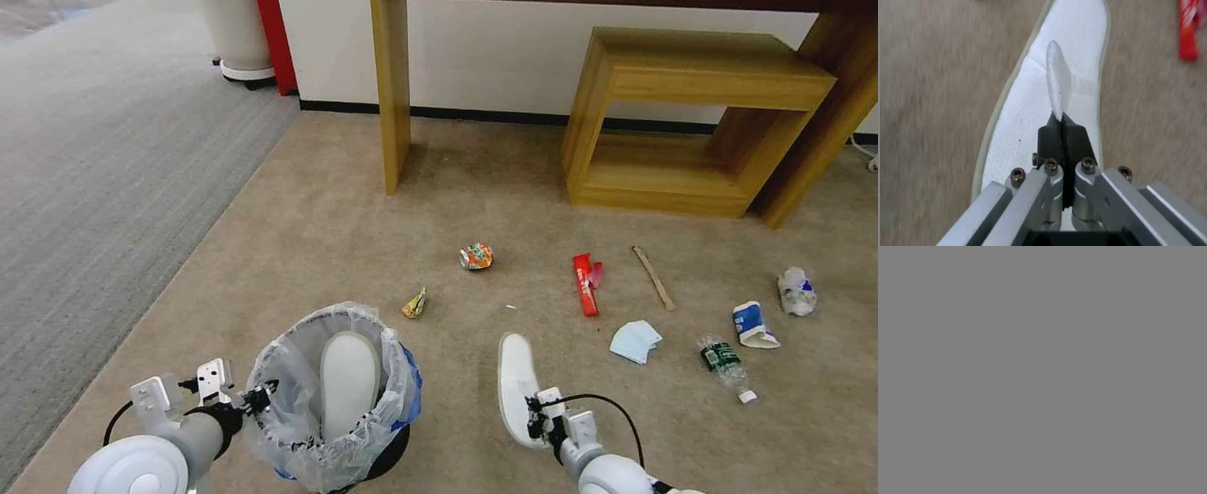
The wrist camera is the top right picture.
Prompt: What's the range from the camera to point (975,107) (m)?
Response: 0.307m.

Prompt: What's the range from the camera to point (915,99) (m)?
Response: 0.301m.

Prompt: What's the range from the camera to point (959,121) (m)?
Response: 0.293m.

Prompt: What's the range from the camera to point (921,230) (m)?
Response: 0.228m.

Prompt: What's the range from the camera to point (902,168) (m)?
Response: 0.252m.

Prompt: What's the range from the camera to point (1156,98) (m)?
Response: 0.339m.

